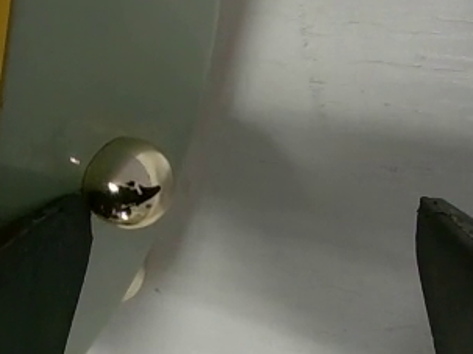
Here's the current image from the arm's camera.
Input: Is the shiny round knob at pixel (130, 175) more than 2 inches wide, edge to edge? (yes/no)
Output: No
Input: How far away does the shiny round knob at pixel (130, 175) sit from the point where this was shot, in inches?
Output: 5.8 inches
